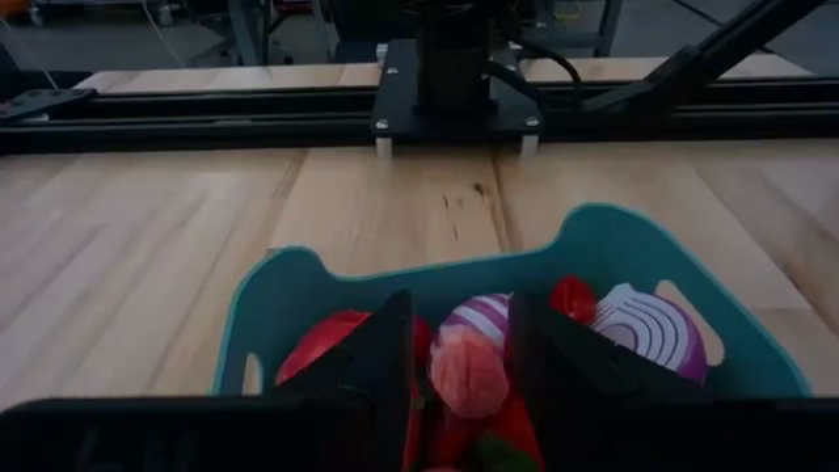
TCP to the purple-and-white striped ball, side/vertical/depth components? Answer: 1.0 cm to the right, 2.0 cm down, 3.4 cm forward
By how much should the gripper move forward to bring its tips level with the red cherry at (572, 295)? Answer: 4.6 cm
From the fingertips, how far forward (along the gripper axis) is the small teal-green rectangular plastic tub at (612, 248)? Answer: 5.7 cm
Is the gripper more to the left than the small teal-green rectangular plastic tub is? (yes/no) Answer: yes
